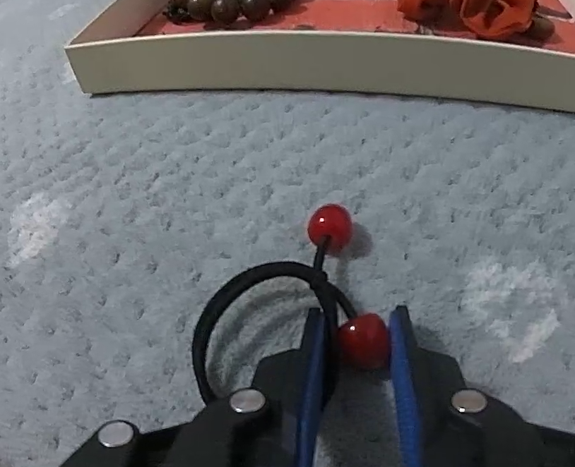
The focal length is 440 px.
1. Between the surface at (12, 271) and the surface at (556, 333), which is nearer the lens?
The surface at (556, 333).
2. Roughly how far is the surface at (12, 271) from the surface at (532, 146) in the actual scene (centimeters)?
Looks like 23.7 cm.
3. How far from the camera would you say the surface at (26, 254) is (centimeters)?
Roughly 16.8 cm.
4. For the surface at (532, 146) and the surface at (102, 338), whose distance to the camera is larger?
The surface at (532, 146), it's more distant.
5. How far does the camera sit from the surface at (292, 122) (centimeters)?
I'd estimate 19.5 cm.
